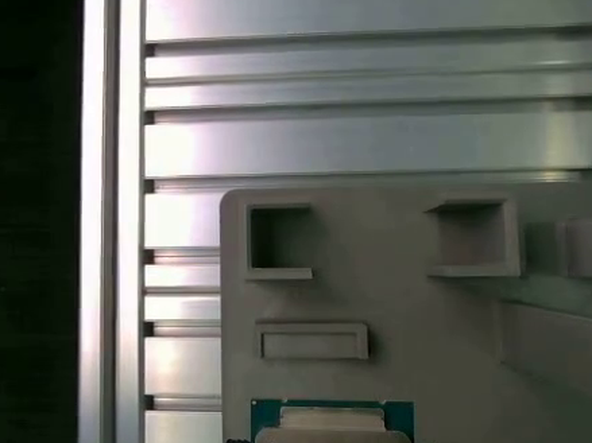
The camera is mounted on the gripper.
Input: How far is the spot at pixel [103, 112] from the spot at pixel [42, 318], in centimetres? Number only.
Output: 107.8
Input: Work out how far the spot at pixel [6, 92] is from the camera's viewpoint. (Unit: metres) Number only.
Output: 1.228
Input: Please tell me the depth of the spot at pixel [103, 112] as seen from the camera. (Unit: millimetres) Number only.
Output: 300
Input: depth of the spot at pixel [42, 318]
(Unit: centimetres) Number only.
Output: 121.6
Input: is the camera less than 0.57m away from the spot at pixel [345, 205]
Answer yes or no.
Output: Yes.
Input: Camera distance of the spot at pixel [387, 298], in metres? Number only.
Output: 0.292
